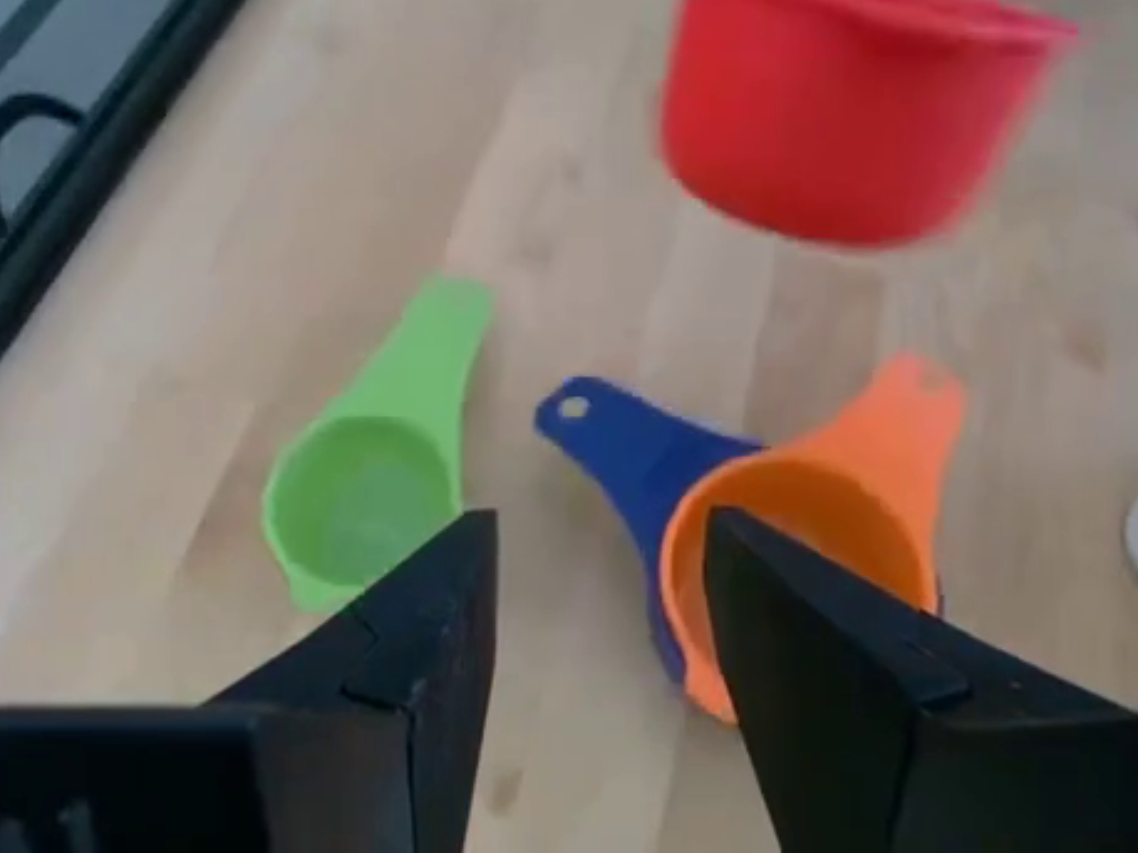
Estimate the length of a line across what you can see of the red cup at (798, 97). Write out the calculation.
True span ≈ 7.2 cm
Edge pixels: (670, 72), (1006, 139)
Span in the image = √((1006 - 670)² + (139 - 72)²) = 343 px
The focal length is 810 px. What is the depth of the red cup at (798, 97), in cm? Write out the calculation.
Depth = focal length · true span / span in the image = 810 · 7.2 / 343 = 17.0 cm
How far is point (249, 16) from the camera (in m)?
0.418
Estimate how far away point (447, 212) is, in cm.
36.3
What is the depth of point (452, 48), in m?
0.409
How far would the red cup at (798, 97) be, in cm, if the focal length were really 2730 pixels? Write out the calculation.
Depth = focal length · true span / span in the image = 2730 · 7.2 / 343 = 57.3 cm
